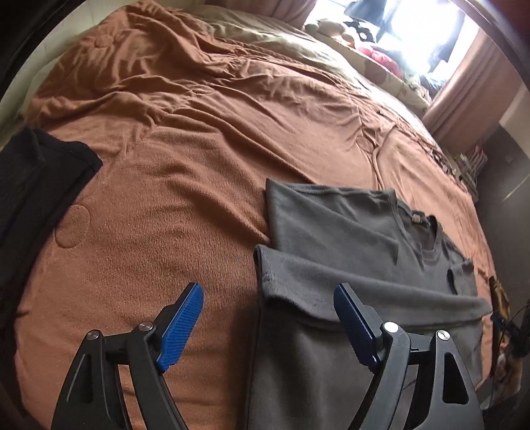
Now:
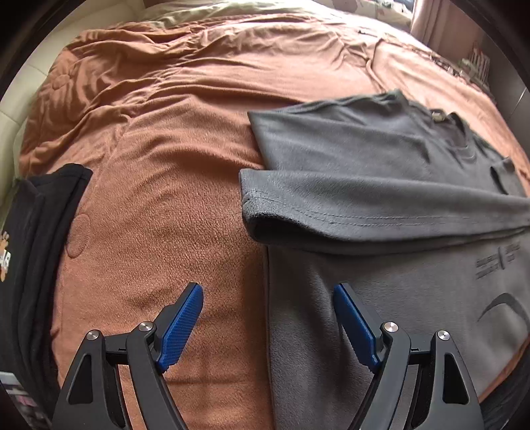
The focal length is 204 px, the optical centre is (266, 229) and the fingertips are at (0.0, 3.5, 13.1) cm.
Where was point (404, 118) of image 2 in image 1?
[388, 219]
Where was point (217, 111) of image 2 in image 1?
[239, 163]
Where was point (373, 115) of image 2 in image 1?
[364, 211]
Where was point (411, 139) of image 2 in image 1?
[387, 241]
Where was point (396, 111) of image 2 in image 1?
[384, 210]
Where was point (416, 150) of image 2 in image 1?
[388, 251]
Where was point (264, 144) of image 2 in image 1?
[274, 219]
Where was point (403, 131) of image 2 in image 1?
[383, 232]
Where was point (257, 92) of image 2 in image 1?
[277, 156]
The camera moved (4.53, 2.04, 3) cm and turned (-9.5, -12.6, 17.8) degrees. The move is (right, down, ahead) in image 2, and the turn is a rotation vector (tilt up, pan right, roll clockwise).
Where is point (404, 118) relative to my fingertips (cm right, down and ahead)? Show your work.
In image 1: (388, 219)
Lens distortion: too large to triangulate
Estimated depth ≈ 19.1 cm
Right of the camera ≈ 18.0 cm
Down from the camera ≈ -14.4 cm
Offset = (right, down, depth) - fingertips = (18.0, -14.4, 19.1) - (0.0, 3.5, 13.1) = (18.0, -17.9, 6.0) cm
Would closing now pinch that exact spot? no
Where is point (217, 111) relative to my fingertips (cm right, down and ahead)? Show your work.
In image 1: (239, 163)
Lens distortion: too large to triangulate
Estimated depth ≈ 19.9 cm
Right of the camera ≈ -5.6 cm
Down from the camera ≈ -13.3 cm
Offset = (right, down, depth) - fingertips = (-5.6, -13.3, 19.9) - (0.0, 3.5, 13.1) = (-5.6, -16.8, 6.8) cm
Would closing now pinch that exact spot? no
